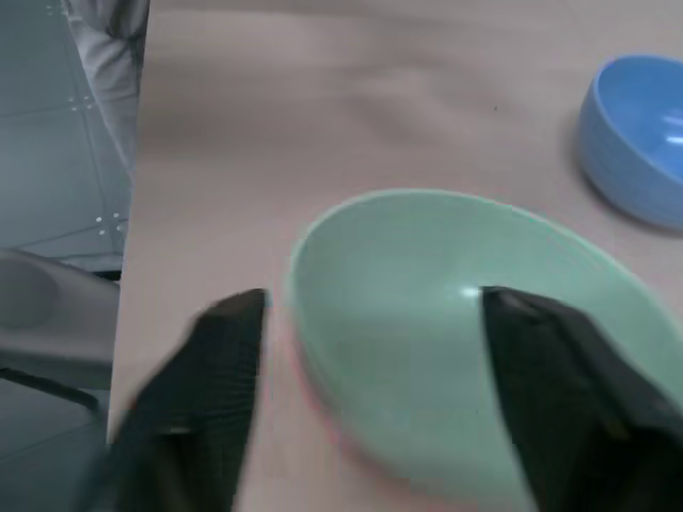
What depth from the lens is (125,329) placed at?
0.188 m

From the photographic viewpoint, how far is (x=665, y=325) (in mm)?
169

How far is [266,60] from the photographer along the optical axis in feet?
1.035

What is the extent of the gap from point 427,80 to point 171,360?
0.319 metres

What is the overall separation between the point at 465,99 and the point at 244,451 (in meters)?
0.313

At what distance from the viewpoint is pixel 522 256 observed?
19.4cm

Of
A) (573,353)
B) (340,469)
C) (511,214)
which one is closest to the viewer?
(573,353)

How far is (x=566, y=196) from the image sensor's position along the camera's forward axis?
0.918ft

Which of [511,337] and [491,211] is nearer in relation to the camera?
[511,337]

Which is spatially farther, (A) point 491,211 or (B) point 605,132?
(B) point 605,132

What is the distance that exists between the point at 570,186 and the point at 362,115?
15.1 centimetres

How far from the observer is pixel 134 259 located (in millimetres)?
208

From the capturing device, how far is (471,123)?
309mm

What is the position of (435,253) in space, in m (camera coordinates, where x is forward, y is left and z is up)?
(0.199, -0.047, 0.001)

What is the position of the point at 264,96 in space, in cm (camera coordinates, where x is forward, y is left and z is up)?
(29.4, 5.0, 11.1)

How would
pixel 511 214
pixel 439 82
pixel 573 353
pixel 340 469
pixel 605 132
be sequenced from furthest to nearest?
pixel 439 82 > pixel 605 132 > pixel 511 214 > pixel 340 469 > pixel 573 353

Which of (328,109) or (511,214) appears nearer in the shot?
(511,214)

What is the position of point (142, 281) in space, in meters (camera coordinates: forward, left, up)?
(0.202, 0.093, -0.013)

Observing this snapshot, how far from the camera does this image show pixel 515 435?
0.079 meters

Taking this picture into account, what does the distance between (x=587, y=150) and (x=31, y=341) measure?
0.408 meters

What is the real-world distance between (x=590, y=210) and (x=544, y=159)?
0.157 feet

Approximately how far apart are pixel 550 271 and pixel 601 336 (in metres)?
0.130

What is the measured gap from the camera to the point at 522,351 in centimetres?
7.8
